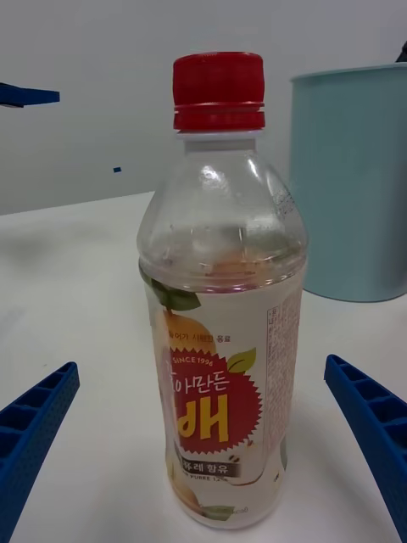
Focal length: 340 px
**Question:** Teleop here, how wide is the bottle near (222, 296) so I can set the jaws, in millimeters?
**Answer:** about 60 millimeters

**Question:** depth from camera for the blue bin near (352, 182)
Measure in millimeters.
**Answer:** about 309 millimeters

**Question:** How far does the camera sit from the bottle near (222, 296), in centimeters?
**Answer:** about 11.0 centimeters

